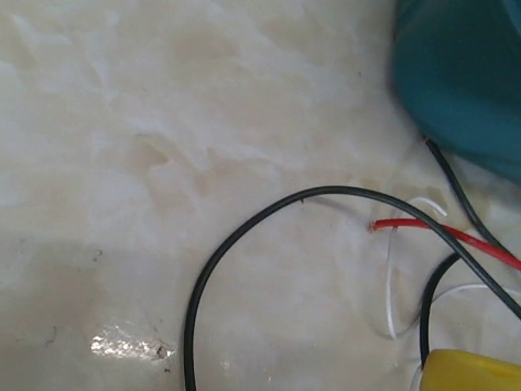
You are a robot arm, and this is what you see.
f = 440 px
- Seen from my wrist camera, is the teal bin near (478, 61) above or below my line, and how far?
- The teal bin is 0.053 meters up.
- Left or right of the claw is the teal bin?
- From what I can see, right.
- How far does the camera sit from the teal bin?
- Roughly 0.153 meters.
